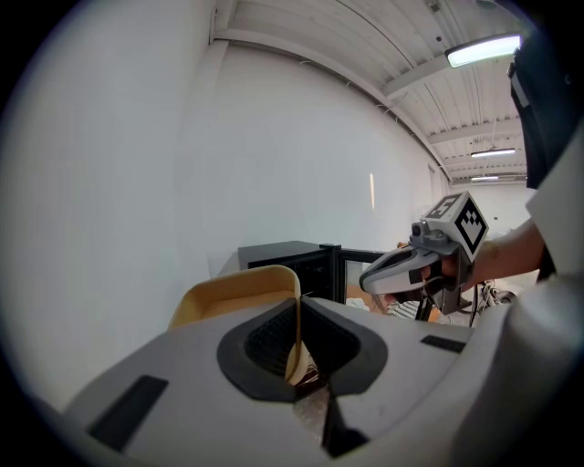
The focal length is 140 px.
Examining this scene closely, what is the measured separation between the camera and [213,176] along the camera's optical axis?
65.8 centimetres

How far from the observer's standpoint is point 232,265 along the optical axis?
29.07 inches

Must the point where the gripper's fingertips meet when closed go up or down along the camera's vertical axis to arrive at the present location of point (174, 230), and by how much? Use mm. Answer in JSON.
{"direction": "up", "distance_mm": 60}

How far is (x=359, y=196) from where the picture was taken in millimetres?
1170

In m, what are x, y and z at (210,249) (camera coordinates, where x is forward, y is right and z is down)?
(0.671, -0.455, 0.096)

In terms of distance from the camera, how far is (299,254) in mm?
525

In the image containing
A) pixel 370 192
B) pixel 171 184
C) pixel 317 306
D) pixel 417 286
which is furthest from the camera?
pixel 370 192

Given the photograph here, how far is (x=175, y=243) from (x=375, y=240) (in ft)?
5.281

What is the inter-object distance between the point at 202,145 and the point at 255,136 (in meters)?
0.325

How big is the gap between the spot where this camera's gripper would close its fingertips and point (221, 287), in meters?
0.110

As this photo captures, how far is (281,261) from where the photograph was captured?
19.30 inches

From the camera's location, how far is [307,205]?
3.087 feet

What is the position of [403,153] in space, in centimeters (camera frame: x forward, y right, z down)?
(162.1, 167.7, -120.5)

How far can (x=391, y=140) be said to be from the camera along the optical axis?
1456 millimetres

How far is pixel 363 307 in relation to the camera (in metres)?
0.854

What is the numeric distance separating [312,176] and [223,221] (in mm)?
667

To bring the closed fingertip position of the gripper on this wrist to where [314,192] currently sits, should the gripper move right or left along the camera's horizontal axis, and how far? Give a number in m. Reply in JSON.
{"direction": "right", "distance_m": 0.132}

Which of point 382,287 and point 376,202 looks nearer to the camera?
point 382,287

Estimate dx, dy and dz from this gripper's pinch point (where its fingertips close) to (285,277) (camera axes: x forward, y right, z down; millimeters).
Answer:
(30, -18, -5)

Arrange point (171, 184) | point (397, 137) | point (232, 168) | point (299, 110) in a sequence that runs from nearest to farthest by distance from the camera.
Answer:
point (171, 184) → point (232, 168) → point (299, 110) → point (397, 137)

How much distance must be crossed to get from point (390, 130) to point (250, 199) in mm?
2150

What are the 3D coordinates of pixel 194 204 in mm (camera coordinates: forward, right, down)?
(603, -507, -137)

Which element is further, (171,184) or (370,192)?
(370,192)

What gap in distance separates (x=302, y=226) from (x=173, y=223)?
0.753 m

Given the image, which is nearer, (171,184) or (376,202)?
(171,184)

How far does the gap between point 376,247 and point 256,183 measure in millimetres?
1292

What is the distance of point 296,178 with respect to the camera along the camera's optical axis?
892 mm
